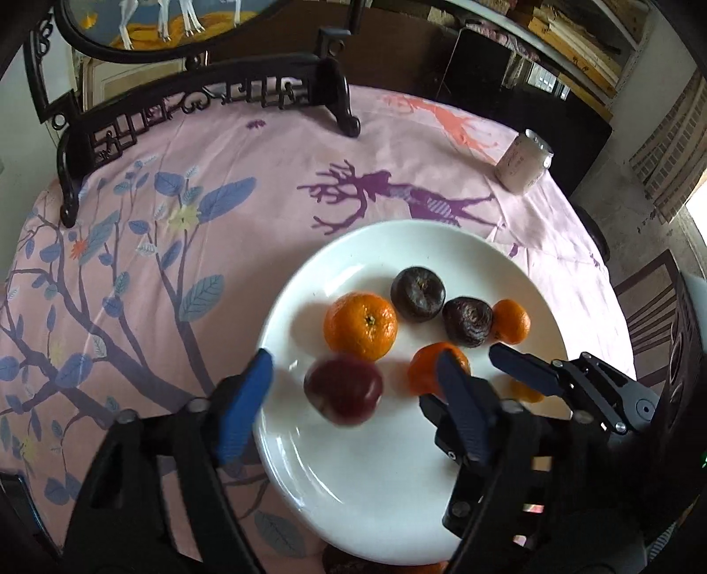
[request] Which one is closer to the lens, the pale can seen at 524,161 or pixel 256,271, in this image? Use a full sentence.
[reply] The nearer to the camera, of the pale can seen at 524,161 and pixel 256,271, is pixel 256,271.
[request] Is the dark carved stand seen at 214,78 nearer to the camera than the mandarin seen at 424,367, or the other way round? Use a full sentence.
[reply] Between the mandarin seen at 424,367 and the dark carved stand seen at 214,78, the one closer to the camera is the mandarin.
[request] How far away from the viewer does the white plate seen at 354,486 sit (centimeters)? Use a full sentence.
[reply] Along the camera's viewing axis, the white plate seen at 354,486 is 13.3 centimeters out.
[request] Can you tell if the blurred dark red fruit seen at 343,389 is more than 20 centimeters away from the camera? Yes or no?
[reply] no
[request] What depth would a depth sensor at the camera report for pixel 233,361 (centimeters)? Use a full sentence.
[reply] Pixel 233,361 sits 16.1 centimeters from the camera.
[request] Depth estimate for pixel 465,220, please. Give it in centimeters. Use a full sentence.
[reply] The range from the camera to pixel 465,220 is 27.3 centimeters.
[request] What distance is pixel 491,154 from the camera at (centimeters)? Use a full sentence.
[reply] Pixel 491,154 appears at a camera distance of 38.7 centimeters.
